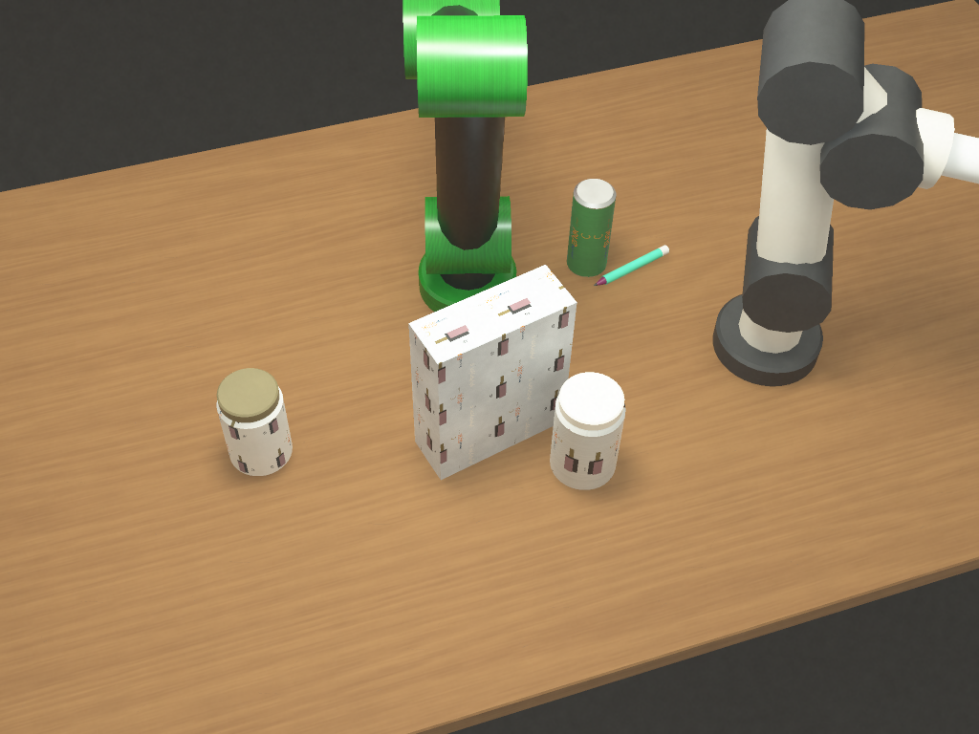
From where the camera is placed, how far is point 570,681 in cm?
126.5

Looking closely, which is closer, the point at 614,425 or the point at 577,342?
the point at 614,425

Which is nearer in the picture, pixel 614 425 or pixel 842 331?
pixel 614 425

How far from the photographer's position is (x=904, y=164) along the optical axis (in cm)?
120.6

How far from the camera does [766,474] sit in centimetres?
142.6

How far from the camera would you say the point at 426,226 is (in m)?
1.472

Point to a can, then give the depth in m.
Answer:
(590, 227), 1.532 m

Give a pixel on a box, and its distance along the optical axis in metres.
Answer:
[489,369], 1.298 metres

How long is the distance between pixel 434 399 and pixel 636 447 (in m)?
0.280

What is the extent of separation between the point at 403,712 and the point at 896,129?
0.757 meters

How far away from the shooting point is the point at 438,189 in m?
1.397

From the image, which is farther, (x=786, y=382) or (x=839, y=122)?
(x=786, y=382)

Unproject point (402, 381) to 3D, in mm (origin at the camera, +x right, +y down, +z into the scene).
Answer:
(-107, 18, 1499)

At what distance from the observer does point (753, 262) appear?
55.22 inches

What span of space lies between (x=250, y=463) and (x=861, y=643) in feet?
4.378

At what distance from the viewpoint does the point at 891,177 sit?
1.221 meters

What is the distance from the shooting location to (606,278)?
62.74 inches

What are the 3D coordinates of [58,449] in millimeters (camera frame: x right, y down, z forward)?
(-503, 97, 1429)

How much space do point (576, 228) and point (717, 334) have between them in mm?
220
